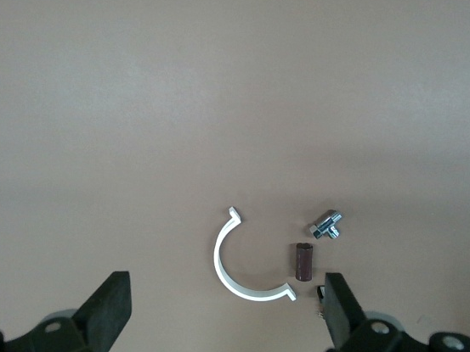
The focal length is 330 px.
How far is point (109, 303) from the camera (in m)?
0.128
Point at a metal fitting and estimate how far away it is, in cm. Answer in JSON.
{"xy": [325, 226], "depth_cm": 57.1}
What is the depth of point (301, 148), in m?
0.569
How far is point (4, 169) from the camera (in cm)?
57.7
